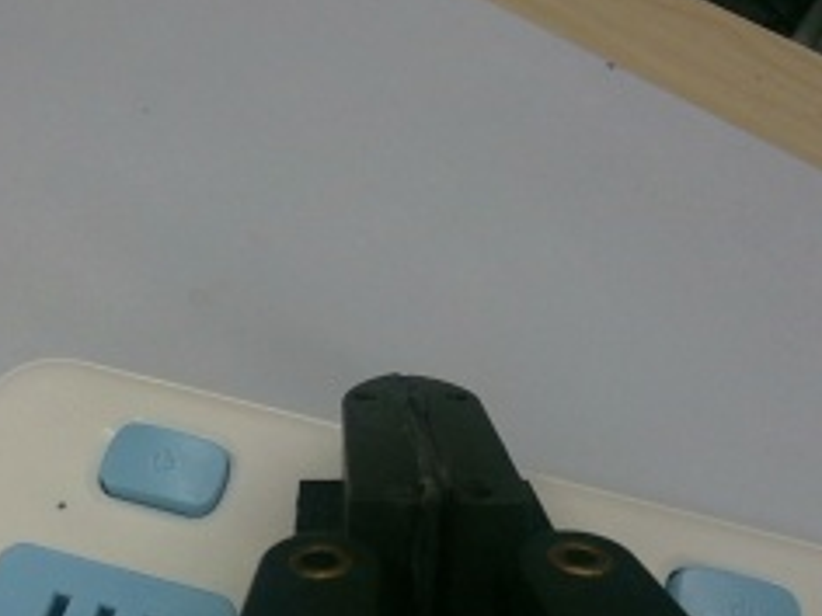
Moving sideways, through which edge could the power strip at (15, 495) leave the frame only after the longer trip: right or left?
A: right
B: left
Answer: A
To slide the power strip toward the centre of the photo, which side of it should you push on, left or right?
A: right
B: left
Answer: B
